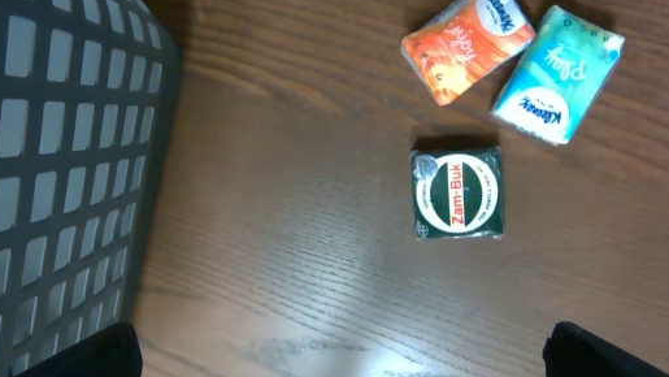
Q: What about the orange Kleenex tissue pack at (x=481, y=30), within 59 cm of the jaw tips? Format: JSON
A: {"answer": true}
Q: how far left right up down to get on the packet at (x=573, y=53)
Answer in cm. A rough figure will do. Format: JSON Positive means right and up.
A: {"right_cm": 15, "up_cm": 4}
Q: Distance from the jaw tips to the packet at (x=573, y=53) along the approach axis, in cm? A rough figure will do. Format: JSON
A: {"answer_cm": 21}
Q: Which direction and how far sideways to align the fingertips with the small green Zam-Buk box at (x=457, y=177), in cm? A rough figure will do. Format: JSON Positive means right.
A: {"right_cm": 8}
